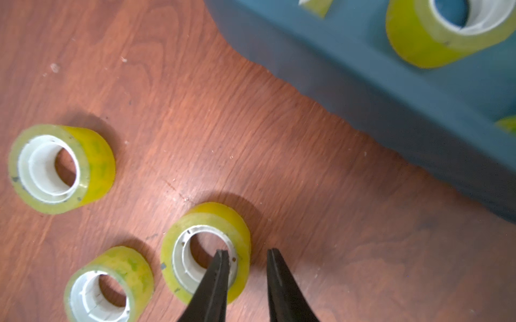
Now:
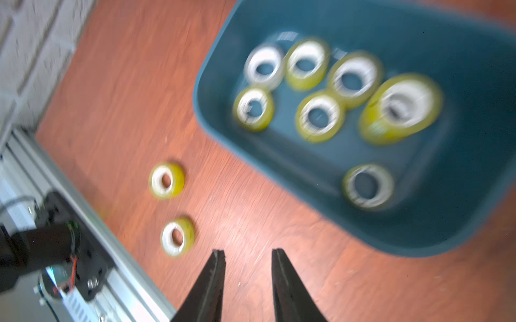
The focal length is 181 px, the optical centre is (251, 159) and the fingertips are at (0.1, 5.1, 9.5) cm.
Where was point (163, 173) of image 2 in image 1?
[55, 150]
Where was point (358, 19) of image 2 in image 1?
out of view
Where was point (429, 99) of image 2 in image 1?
out of view
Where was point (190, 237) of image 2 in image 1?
[145, 288]
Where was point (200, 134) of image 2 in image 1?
[148, 46]
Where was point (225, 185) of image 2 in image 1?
[219, 170]
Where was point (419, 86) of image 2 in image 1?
out of view
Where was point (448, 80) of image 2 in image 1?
out of view
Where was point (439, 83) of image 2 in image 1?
out of view
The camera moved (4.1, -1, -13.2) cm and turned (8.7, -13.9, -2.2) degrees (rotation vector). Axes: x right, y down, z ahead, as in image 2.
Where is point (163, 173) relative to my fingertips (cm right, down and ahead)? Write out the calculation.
Same point in image 1: (55, 150)
Lens distortion: small
With the camera's turn undone = (55, 150) rotated by (-8.7, 13.9, 2.2) degrees = (131, 171)
Shift in x = 131 - 163 = -32 px
Pixels from centre = 131 - 251 = -120 px
Depth = (focal length * move right - pixels from centre * move ahead) / shift = (181 * 4.1 - (-120) * (-13.2)) / (-32) = (742.1 - 1584) / (-32) = -841.9 / (-32) = 26.3 cm
Right of the camera = (x - centre x) * depth / focal length = (163 - 251) * 26.3 / 181 = -12.8 cm
Down from the camera = (y - centre y) * depth / focal length = (173 - 159) * 26.3 / 181 = 2.0 cm
From the fingertips = (right, down, depth) - fingertips = (-12.8, 2.0, 26.3) - (0.1, 5.1, 9.5) = (-12.9, -3.1, 16.8) cm
Would closing now pinch that exact spot? no
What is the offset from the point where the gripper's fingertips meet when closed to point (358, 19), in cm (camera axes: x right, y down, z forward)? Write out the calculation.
Same point in image 1: out of view, so can't triangulate
Estimated depth ≈ 17.2 cm
Right of the camera ≈ 10.2 cm
Down from the camera ≈ -12.5 cm
From the fingertips = (right, down, depth) - fingertips = (10.2, -12.5, 17.2) - (0.1, 5.1, 9.5) = (10.1, -17.6, 7.7) cm
Would closing now pinch that exact spot? no
